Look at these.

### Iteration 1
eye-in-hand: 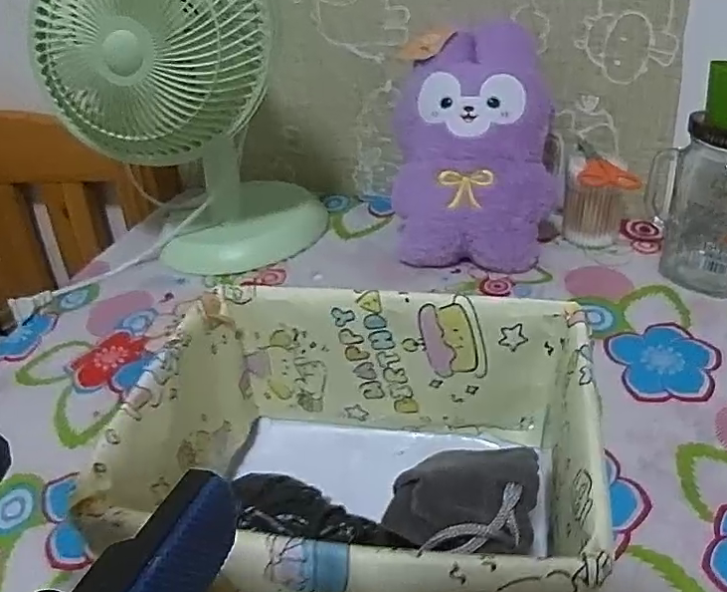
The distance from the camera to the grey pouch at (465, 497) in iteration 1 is 0.233 metres.
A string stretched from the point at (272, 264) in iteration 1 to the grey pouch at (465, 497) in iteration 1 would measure 0.358 metres.

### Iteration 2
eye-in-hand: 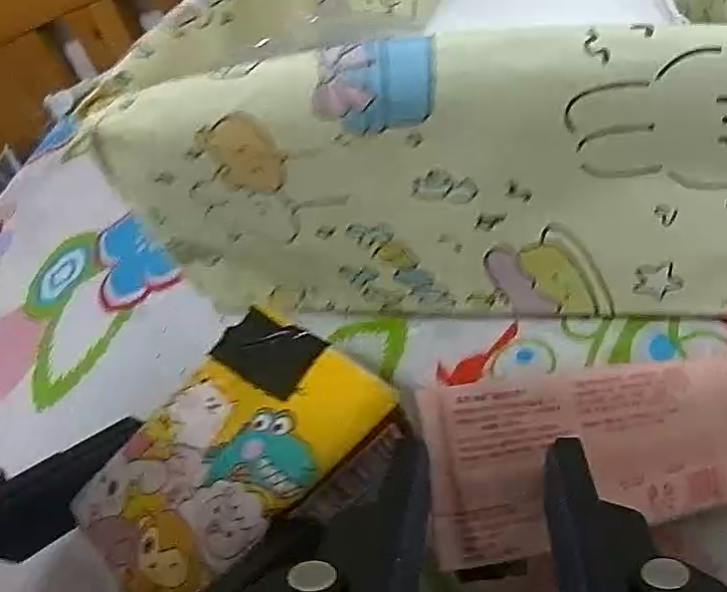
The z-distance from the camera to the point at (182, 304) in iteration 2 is 0.248 metres.

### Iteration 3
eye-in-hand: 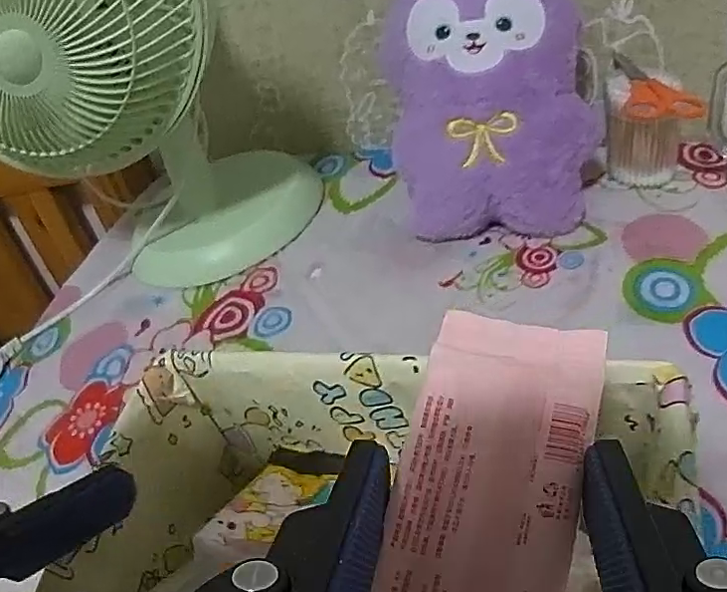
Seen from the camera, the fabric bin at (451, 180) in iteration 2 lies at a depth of 0.144 metres.
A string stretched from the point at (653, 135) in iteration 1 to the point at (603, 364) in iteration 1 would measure 0.272 metres.
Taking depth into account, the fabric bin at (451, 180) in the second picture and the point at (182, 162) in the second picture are 0.072 metres apart.
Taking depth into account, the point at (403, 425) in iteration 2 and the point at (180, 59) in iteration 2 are 0.150 metres apart.
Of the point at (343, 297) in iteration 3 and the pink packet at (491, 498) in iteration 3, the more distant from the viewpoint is the point at (343, 297) in iteration 3.
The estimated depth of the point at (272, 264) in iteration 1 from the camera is 0.551 metres.
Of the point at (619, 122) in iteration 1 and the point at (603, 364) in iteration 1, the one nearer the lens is the point at (603, 364) in iteration 1.
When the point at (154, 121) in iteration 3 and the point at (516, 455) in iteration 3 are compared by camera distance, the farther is the point at (154, 121) in iteration 3.
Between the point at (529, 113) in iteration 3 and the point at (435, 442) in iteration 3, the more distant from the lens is the point at (529, 113) in iteration 3.
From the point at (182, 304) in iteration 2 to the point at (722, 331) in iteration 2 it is 0.202 metres.
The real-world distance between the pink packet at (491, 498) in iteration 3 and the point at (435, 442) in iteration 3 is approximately 0.017 metres.
